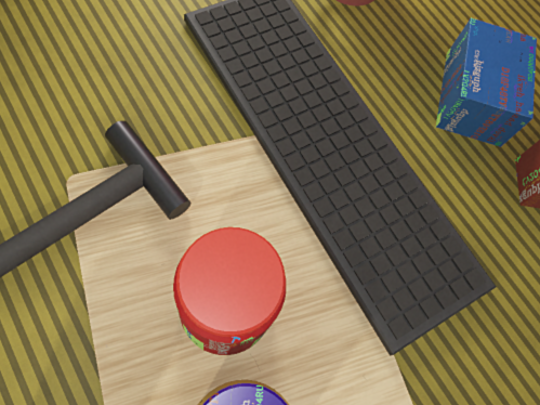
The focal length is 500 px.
1. I'm checking: the jar at 228,289 further than 600 millimetres from the camera? Yes or no?
No
2. I need the actual distance from the jar at 228,289 to the hammer at 67,219, not the on-screen one. In millimeters, please. Roughly is fine. Digits only.
190
3. From where this photo was taken, how far away is the hammer at 67,219, in millimeters? Roughly is fine. Digits only.
456
4. In this image, is the keyboard at 340,167 over 800 millimetres away from the camera? Yes or no?
No
5. Work out how far the surface at 325,259 is from the camera's viewpoint. In millimeters, please. Roughly is fine. Digits only.
496
6. How far is it from the surface at 521,353 over to the keyboard at 340,167, in millimeters? Roughly is fine. Digits only.
252
7. farther from camera: the surface at 74,277 or the surface at 275,294?
surface at 74,277
